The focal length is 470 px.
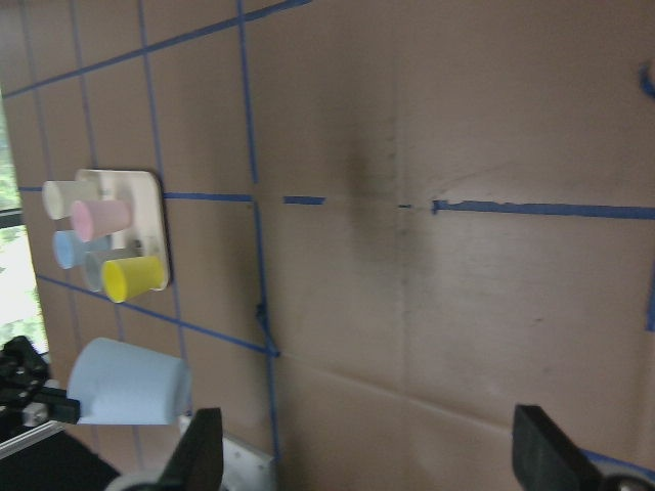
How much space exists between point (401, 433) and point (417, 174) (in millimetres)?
329

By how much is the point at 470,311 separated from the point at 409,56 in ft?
0.898

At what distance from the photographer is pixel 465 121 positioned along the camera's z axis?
464 mm

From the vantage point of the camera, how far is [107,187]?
0.941 m

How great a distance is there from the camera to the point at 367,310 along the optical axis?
1.943 feet

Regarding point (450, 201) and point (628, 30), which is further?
point (450, 201)

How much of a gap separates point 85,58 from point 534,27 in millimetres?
826

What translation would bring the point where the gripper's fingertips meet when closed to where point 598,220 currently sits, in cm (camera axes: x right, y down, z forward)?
(21.9, -7.9, 25.0)

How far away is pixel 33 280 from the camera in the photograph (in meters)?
1.320

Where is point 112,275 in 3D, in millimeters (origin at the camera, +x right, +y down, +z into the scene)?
(-386, 58, 825)

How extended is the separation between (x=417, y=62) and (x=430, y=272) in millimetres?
222

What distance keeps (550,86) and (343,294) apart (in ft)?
1.099

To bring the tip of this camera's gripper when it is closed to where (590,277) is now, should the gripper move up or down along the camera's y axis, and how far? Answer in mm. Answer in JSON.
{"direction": "up", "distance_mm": 28}

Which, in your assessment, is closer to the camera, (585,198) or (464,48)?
(585,198)

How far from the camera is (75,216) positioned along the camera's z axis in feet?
2.847

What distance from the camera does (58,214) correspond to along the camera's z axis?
0.913 meters

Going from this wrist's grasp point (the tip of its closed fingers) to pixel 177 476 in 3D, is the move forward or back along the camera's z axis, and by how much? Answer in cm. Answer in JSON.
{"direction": "back", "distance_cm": 5.0}

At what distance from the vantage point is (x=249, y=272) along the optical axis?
2.371ft

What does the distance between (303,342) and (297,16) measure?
0.429m

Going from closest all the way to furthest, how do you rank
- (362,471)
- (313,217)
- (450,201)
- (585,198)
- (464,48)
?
(585,198)
(464,48)
(450,201)
(313,217)
(362,471)

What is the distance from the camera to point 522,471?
0.454 feet

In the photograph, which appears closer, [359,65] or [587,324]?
[587,324]

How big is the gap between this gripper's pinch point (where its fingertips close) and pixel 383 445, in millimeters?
512

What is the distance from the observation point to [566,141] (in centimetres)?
41.2

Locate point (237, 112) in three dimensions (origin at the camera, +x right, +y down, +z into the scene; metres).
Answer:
(-0.134, -0.183, 0.662)

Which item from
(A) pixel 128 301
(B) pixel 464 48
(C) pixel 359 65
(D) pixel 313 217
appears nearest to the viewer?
(B) pixel 464 48

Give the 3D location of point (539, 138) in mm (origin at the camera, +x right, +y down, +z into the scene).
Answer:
(185, -93, 425)
